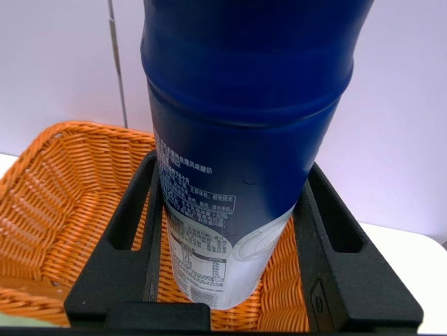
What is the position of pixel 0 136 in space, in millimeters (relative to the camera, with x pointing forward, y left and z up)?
(364, 288, 41)

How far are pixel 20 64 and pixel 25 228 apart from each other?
0.162 metres

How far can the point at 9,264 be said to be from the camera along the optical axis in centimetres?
24.7

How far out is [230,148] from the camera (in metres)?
0.083

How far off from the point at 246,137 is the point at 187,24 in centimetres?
3.1

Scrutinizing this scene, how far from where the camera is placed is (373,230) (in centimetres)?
39.5

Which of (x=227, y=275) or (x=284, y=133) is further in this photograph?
(x=227, y=275)

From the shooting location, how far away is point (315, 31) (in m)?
0.063

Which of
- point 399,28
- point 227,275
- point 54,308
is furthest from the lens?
point 399,28

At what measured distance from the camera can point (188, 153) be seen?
89 millimetres

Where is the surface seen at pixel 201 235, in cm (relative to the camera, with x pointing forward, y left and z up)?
(11.7, 0.9, -2.6)

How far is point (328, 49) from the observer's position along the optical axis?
68 millimetres

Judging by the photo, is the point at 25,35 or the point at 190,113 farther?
the point at 25,35

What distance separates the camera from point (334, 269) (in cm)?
9.2

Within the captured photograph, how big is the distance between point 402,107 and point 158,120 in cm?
26.3

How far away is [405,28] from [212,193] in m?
0.222

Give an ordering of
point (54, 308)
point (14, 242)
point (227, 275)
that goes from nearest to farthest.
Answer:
point (227, 275), point (54, 308), point (14, 242)

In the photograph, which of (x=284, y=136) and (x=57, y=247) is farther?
(x=57, y=247)

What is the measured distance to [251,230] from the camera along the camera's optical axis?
0.115 m

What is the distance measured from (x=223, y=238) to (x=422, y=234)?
0.385 metres

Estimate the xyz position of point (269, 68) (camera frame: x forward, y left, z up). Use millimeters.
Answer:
(67, -10, 22)

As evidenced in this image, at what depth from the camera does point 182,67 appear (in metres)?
0.072

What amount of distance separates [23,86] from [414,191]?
442 mm
